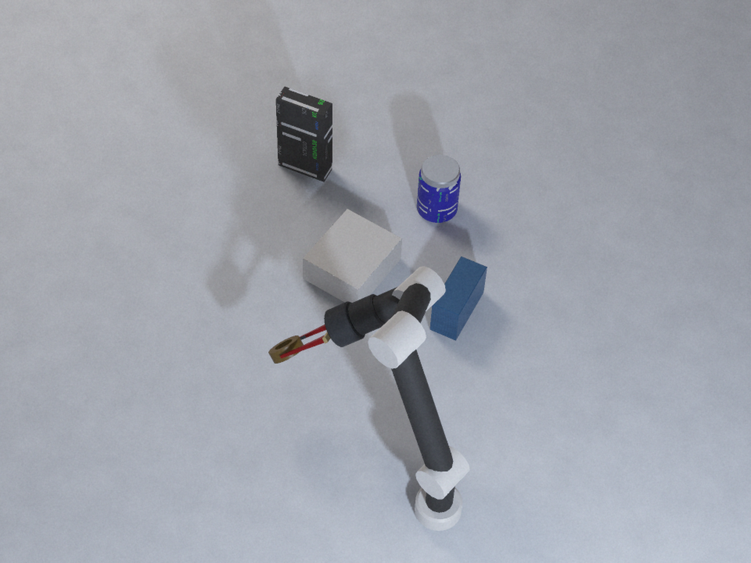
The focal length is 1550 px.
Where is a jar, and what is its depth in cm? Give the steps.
Position in the image: (438, 188)
Edges: (436, 222), (441, 154)
Size in pixels = √((441 - 436)² + (222 - 154)²) = 68 px
Actual size ≈ 12.6 cm
Distance from the camera = focal length × actual size / size in pixels = 1550 × 12.6 / 68 = 287.2 cm
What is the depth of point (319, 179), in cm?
287.6
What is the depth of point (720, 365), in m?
2.656
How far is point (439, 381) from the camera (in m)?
2.621
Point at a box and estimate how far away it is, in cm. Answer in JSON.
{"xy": [304, 134], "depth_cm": 279.4}
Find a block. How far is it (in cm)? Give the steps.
Position in the image: (458, 298)
Edges: (438, 332), (478, 263)
Size in pixels = √((478 - 438)² + (332 - 263)²) = 80 px
Actual size ≈ 13.7 cm
Distance from the camera = focal length × actual size / size in pixels = 1550 × 13.7 / 80 = 265.4 cm
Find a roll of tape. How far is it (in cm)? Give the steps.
Position in the image: (285, 349)
Edges: (271, 357), (301, 342)
Size in pixels = √((301 - 271)² + (357 - 342)²) = 34 px
Actual size ≈ 5.3 cm
Distance from the camera = focal length × actual size / size in pixels = 1550 × 5.3 / 34 = 241.6 cm
